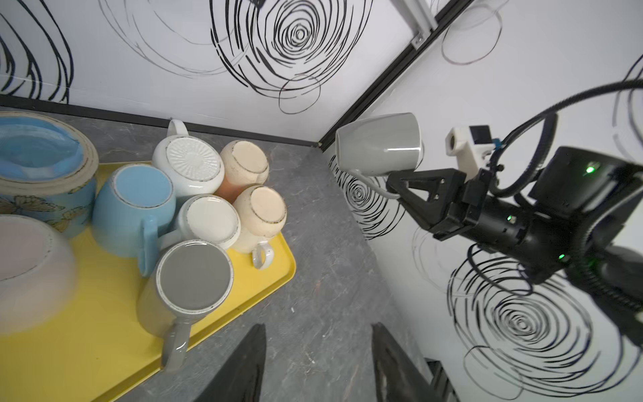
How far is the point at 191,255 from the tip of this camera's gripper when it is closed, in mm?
204

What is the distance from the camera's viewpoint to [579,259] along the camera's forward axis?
226mm

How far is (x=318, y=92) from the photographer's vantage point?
0.602 metres

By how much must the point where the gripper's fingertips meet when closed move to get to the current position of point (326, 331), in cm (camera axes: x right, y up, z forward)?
(1.5, -18.4, 35.3)

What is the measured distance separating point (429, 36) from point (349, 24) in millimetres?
231

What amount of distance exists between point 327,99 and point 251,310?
1.758 feet

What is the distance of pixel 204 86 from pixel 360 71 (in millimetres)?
390

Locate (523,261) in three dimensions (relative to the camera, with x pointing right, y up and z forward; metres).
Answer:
(0.238, -0.062, 0.262)

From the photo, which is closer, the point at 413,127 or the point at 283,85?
the point at 413,127

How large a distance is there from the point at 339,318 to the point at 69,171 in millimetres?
468

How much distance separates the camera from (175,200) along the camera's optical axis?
31.4 cm

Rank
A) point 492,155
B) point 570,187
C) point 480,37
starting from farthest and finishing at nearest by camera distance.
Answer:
point 480,37 → point 492,155 → point 570,187

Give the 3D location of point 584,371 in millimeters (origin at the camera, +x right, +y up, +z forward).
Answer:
(545, -319, 460)

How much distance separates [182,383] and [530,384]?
72.4cm

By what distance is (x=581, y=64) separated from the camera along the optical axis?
0.428m

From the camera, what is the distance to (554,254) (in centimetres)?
24.1

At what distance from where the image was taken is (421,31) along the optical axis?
54.2 cm

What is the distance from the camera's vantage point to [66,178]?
204 millimetres

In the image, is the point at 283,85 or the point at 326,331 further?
the point at 283,85

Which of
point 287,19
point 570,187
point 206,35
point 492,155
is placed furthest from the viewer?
point 287,19

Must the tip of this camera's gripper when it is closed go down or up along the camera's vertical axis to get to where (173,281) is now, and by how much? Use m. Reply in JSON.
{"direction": "down", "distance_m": 0.020}

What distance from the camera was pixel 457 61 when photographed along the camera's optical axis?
0.551 meters

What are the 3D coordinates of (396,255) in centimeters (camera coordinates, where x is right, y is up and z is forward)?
(23.8, -14.5, 69.5)

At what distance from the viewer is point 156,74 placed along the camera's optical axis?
387mm

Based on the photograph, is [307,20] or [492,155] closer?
[492,155]

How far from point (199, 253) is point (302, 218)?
0.316 metres

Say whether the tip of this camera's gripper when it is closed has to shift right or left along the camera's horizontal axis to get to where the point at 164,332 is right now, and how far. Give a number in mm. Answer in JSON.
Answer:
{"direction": "left", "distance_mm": 179}
